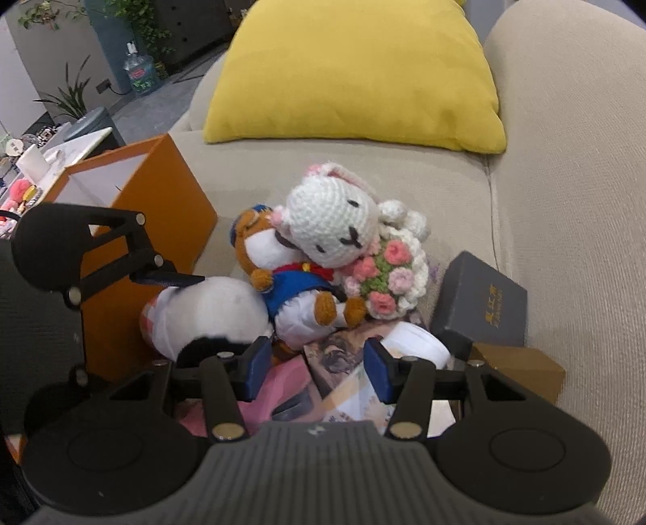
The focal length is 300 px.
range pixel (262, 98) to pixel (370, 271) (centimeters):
31.6
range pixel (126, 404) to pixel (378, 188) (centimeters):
31.1
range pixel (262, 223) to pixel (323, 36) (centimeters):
31.7
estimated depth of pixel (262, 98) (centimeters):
36.1
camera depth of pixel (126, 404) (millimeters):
57
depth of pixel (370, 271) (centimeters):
18.4
